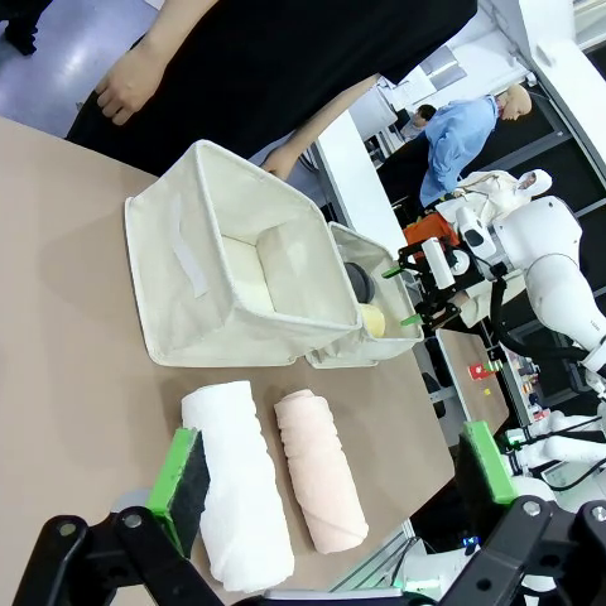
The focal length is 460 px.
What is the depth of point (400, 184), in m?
2.44
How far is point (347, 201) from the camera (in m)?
1.34
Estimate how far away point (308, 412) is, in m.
0.57
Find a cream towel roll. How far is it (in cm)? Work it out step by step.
Position in the image: (325, 491)
Opposite edges: (292, 480), (347, 462)
Size in the image = sqrt((347 - 292)^2 + (480 - 462)^2) = 58 px
True size: about 7.4 cm
Distance from the camera = focal length * true size / size in the image = 460 * 7.4 / 58 = 58.7 cm
